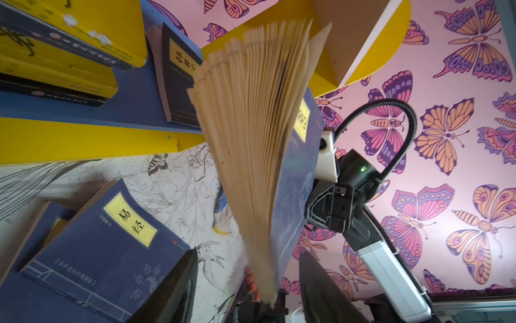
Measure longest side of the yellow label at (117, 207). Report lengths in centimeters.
about 8.6 centimeters
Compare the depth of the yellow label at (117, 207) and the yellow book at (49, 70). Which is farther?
the yellow label
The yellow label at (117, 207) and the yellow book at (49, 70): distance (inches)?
about 8.1 inches
